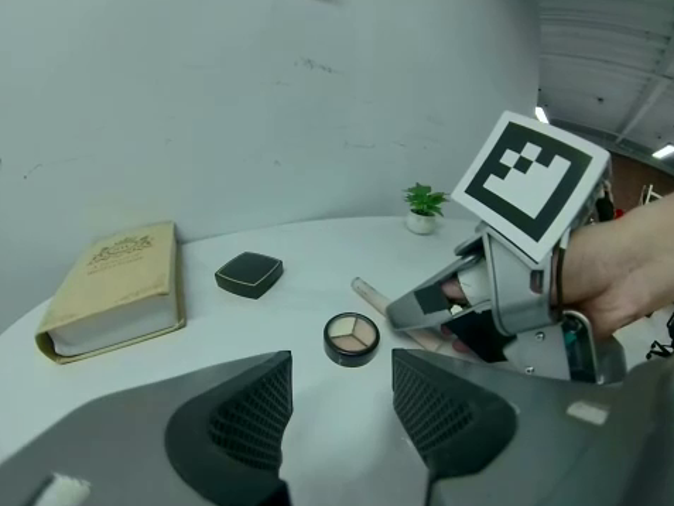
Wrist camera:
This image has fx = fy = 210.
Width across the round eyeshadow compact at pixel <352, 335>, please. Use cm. I'd estimate 4.7 centimetres.
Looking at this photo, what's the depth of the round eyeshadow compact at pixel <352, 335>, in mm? The round eyeshadow compact at pixel <352, 335> sits about 179 millimetres away.
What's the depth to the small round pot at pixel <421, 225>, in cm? I'd estimate 41.7 centimetres.
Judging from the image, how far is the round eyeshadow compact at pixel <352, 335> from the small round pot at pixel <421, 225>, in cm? They're about 30.8 centimetres apart.
